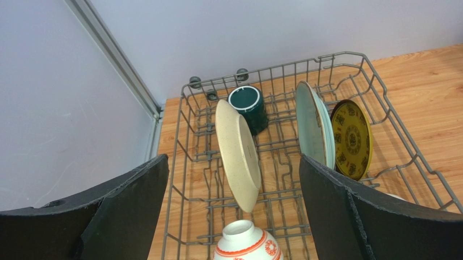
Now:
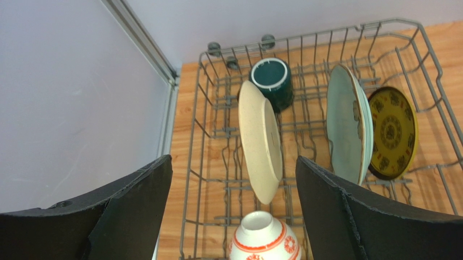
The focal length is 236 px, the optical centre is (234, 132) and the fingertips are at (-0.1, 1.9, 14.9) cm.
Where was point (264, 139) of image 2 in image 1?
[240, 144]
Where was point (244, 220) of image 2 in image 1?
[226, 228]
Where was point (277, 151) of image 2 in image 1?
[254, 163]
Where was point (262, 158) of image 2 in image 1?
[241, 167]
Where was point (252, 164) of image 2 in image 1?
[231, 173]
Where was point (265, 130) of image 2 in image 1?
[240, 137]
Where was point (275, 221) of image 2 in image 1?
[256, 227]
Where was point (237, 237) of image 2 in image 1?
[219, 246]
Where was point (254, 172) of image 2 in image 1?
[234, 180]
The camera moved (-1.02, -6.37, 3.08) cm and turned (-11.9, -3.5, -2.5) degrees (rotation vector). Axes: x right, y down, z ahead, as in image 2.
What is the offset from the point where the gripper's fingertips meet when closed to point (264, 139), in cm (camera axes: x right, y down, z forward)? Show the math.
In image 1: (240, 144)
Lens distortion: small
With the camera's turn undone = (240, 144) rotated by (11.9, 3.5, 2.5) degrees = (255, 95)
Shift in y = 95 - 139 = -44 px
Pixels from centre = 95 - 132 = -37 px
Depth = (focal length * move down - pixels from centre * move ahead) / shift = (236 * (-6.37) - (-37) * 3.08) / (-44) = (-1503.32 - (-113.96)) / (-44) = -1389.36 / (-44) = 31.6 cm
Right of the camera = (x - centre x) * depth / focal length = (264 - 234) * 31.6 / 236 = 4.0 cm
Down from the camera = (y - centre y) * depth / focal length = (139 - 132) * 31.6 / 236 = 0.9 cm
Offset = (right, down, depth) - fingertips = (4.0, 0.9, 31.6) - (-0.1, 1.9, 14.9) = (4.1, -1.0, 16.7) cm
Is that point where the fingertips would close? no
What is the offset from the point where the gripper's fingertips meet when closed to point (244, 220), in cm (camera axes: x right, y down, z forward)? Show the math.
In image 1: (226, 228)
Lens distortion: small
With the camera's turn undone = (226, 228) rotated by (11.9, 3.5, 2.5) degrees = (238, 174)
Shift in y = 174 - 220 = -46 px
Pixels from centre = 174 - 132 = 42 px
Depth = (focal length * move down - pixels from centre * move ahead) / shift = (236 * (-6.37) - 42 * 3.08) / (-46) = (-1503.32 - 129.36) / (-46) = -1632.68 / (-46) = 35.5 cm
Right of the camera = (x - centre x) * depth / focal length = (244 - 234) * 35.5 / 236 = 1.5 cm
Down from the camera = (y - centre y) * depth / focal length = (220 - 132) * 35.5 / 236 = 13.2 cm
Offset = (right, down, depth) - fingertips = (1.5, 13.2, 35.5) - (-0.1, 1.9, 14.9) = (1.6, 11.3, 20.6) cm
Is that point where the fingertips would close? no
